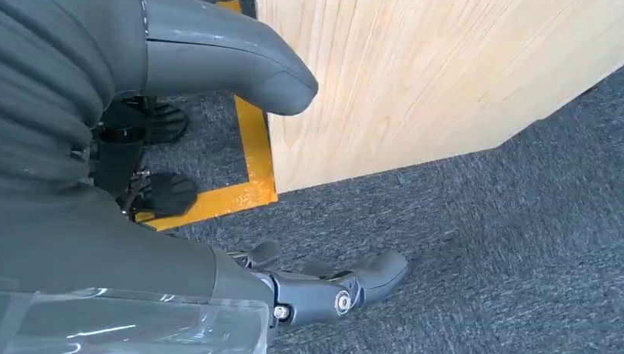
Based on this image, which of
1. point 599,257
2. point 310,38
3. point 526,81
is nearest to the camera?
point 310,38

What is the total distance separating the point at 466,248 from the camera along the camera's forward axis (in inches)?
29.77

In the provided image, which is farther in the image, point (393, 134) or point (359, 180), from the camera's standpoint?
point (359, 180)

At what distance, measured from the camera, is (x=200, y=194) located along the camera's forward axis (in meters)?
0.760

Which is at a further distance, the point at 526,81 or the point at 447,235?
the point at 447,235

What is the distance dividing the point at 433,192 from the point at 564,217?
326 mm

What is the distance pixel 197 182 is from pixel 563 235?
873mm

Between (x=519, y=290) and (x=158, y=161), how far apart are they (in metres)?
0.872

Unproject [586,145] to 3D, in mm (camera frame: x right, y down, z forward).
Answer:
(723, -82, 854)

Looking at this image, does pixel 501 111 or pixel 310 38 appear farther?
pixel 501 111

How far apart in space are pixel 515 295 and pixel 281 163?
1.965ft

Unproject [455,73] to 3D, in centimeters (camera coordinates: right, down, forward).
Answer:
(19.3, -13.9, 44.4)

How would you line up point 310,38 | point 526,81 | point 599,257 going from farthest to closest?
point 599,257, point 526,81, point 310,38

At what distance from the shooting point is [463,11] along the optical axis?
33.1 cm

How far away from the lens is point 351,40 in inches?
13.15

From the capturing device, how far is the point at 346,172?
2.444 feet

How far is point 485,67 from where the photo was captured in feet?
1.458

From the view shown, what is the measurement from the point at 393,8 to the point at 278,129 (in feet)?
0.755

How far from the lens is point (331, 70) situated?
372 mm

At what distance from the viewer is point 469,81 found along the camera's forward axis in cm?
47.4

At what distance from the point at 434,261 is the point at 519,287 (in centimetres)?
20.1

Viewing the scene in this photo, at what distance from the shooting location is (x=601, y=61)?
0.510 m

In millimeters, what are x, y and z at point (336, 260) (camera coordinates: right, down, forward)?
(56, 184, 732)
